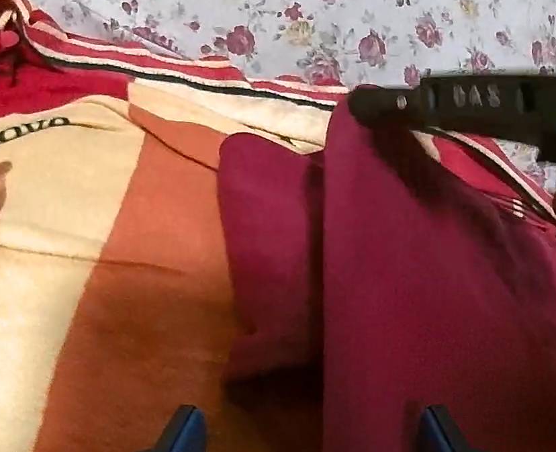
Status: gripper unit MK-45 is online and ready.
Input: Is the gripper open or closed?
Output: The gripper looks open, with its two tips apart at the bottom of the view.
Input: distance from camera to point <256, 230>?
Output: 173 millimetres.
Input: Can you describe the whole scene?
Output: A folded maroon cloth lies on top of cream and orange fabric, with red, white and black striped edging behind it. A pale fabric with a pink floral pattern is at the back. A dark bar with pale lettering juts in from the right, and two gripper tips show at the bottom.
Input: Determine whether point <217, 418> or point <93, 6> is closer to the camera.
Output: Point <217, 418>.
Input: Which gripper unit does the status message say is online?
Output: The status message says unit MK-45 is online.
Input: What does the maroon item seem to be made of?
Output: Soft woven or knitted fabric
